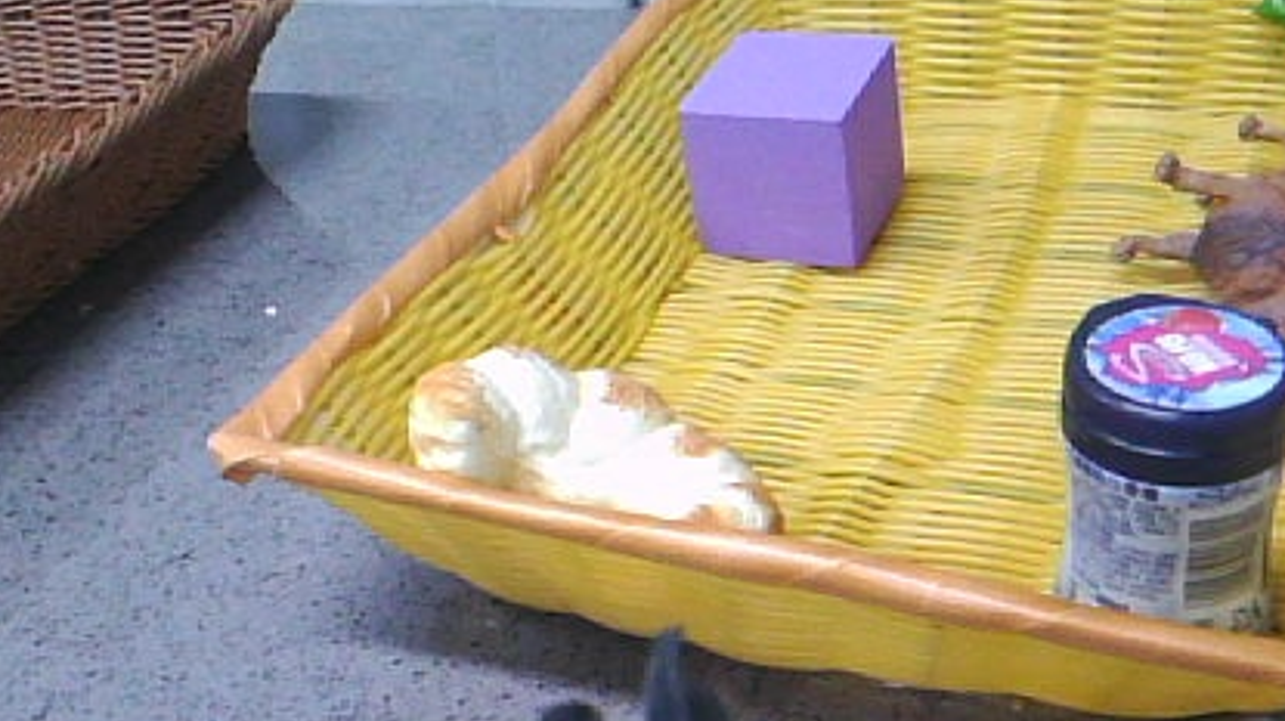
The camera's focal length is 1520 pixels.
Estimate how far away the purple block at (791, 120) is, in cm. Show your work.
True span ≈ 8.3 cm
Edges: (791, 32), (791, 261)
Span in the image = 261 - 32 = 229 px
Depth = focal length * true span / span in the image = 1520 * 8.3 / 229 = 55.1 cm
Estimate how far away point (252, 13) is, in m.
0.65
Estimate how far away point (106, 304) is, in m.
0.59
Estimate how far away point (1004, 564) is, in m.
0.40
